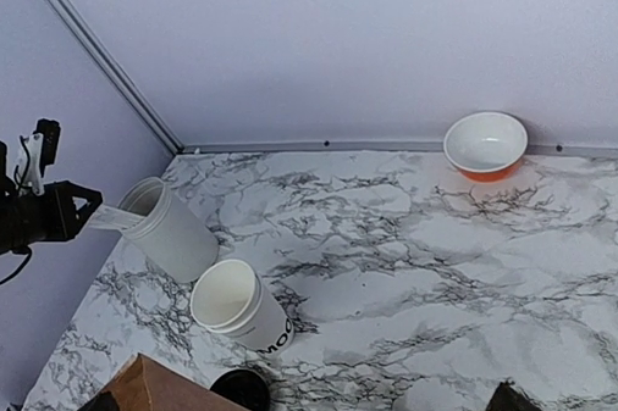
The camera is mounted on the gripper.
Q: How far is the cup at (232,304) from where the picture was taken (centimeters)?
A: 47.4
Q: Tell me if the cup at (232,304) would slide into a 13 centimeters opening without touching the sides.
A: Yes.
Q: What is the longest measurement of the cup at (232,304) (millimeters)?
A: 135
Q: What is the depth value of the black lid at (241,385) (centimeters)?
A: 50.2
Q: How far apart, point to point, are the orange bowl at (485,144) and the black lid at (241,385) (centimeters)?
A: 47.0
